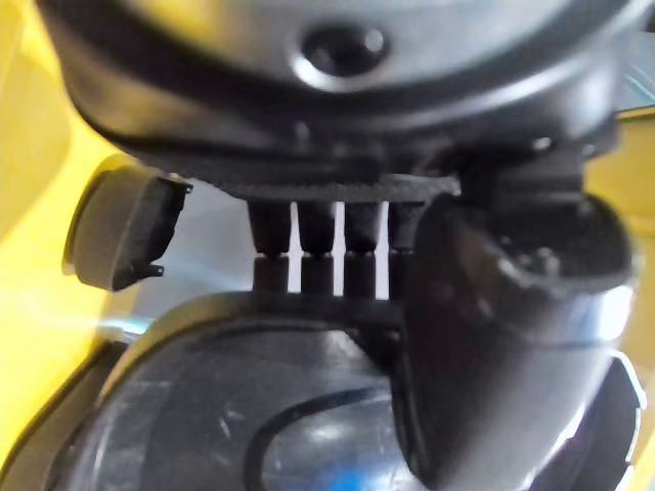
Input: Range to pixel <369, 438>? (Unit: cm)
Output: 8.2
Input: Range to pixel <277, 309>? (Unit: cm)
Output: 7.5
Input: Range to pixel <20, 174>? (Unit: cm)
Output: 19.8
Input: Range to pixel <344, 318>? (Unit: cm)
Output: 7.4
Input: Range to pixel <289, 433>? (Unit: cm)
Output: 8.1
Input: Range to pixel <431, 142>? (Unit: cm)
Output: 4.8
